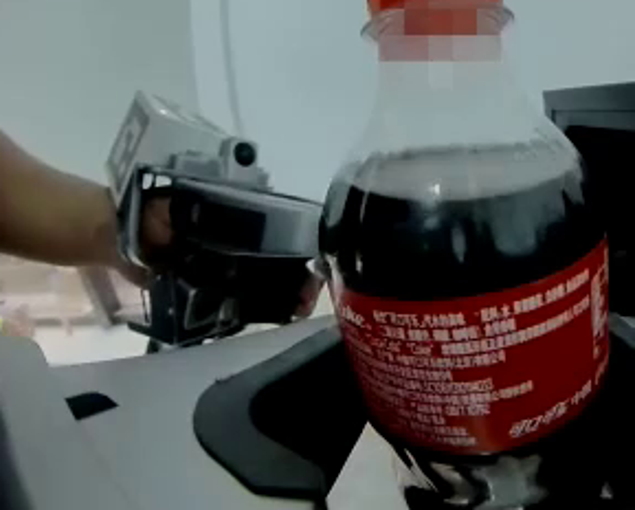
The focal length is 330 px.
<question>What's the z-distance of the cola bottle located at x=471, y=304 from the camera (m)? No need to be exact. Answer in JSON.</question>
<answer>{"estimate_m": 0.06}</answer>
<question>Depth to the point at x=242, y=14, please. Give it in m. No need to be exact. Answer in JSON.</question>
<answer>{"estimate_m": 0.82}</answer>
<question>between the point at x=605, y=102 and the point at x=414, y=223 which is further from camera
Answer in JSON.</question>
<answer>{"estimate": "point at x=605, y=102"}</answer>
